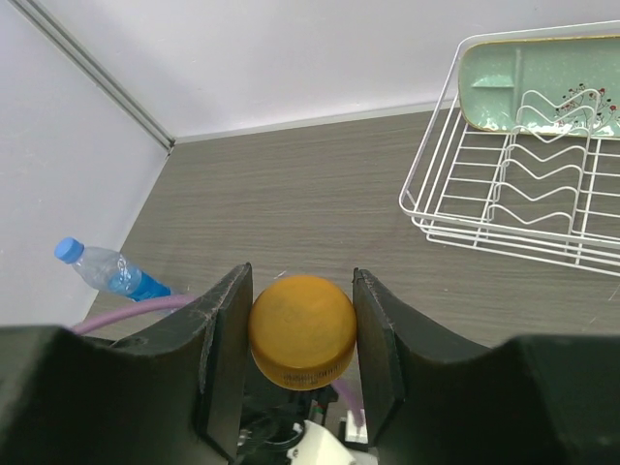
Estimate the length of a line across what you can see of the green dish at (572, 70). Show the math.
Real size ≈ 12.4 cm
Edges: (539, 40), (539, 133)
Apparent size = 133 - 40 = 93 px
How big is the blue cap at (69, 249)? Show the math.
Real size ≈ 3.3 cm
Edges: (59, 243), (80, 257)
Apparent size = √((80 - 59)² + (257 - 243)²) = 25 px
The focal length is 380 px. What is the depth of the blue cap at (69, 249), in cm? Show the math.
Distance from the camera = focal length · real size / apparent size = 380 · 3.3 / 25 = 50.2 cm
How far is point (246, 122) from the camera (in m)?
0.868
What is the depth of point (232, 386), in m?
0.107
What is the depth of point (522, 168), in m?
0.520
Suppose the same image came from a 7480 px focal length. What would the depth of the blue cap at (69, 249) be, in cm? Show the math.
Distance from the camera = focal length · real size / apparent size = 7480 · 3.3 / 25 = 987.4 cm
